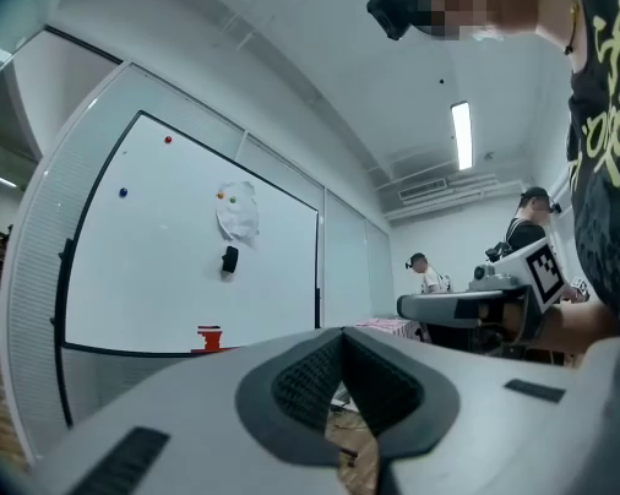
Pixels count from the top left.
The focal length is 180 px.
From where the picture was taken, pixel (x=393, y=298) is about 3.42 m away.
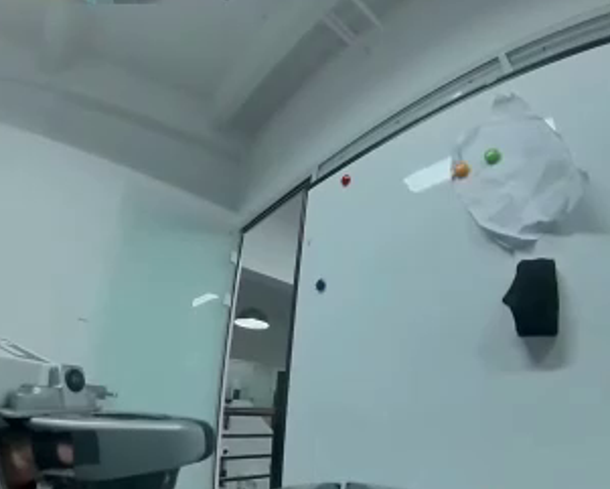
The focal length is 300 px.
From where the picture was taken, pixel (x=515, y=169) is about 0.49 m away.
